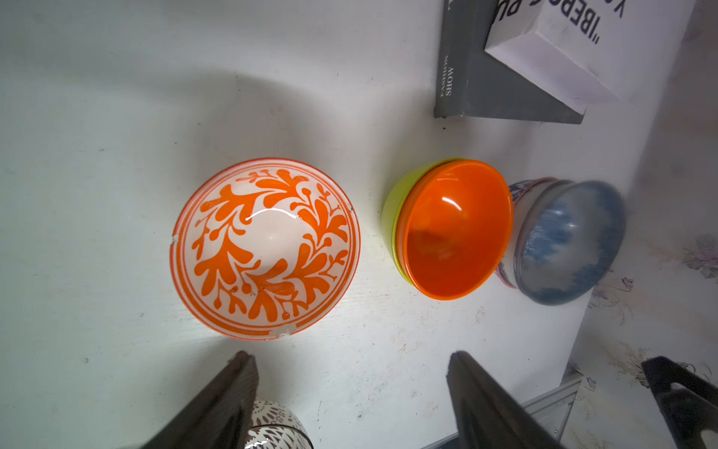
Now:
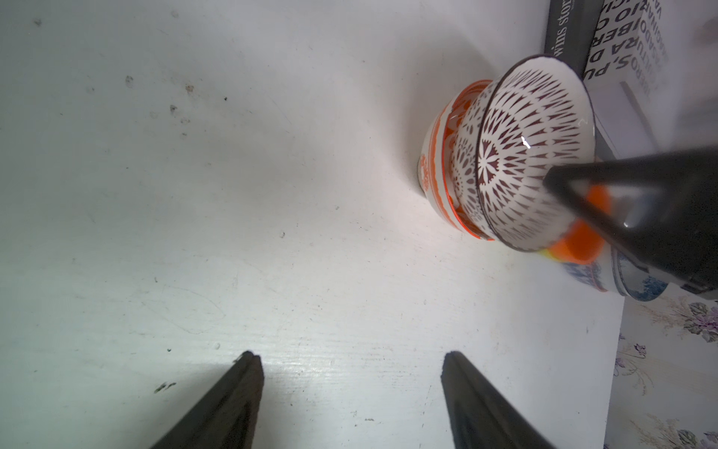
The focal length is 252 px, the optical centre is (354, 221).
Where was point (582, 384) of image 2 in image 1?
[534, 336]
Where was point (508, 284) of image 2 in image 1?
[412, 292]
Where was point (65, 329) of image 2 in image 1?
out of view
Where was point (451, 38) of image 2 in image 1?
[243, 39]
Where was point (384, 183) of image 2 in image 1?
hidden
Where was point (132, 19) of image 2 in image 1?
out of view
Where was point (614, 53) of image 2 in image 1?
out of view
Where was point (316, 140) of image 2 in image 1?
[76, 266]
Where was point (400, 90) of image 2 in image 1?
[175, 158]
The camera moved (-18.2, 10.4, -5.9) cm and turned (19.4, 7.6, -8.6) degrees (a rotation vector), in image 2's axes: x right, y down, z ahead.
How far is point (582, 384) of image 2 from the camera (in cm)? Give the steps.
Match in image 1: (534, 336)
Lens distortion: small, but non-square pixels can throw off triangulation
Estimated depth ≈ 44.3 cm
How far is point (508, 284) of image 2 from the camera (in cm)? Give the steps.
Match in image 1: (412, 292)
Lens distortion: small
Without the rotation = (412, 292) rotated by (-19.4, -7.6, 8.6) degrees = (365, 402)
Disparity in x = 365 − 508 = -143 px
Pixels from centre = 365 − 354 = 11 px
Depth = (focal length × move right − pixels from centre × move ahead) / disparity = (252 × (-18.2) − 11 × (-5.9)) / (-143) = (-4586.4 − (-64.9)) / (-143) = -4521.5 / (-143) = 31.6 cm
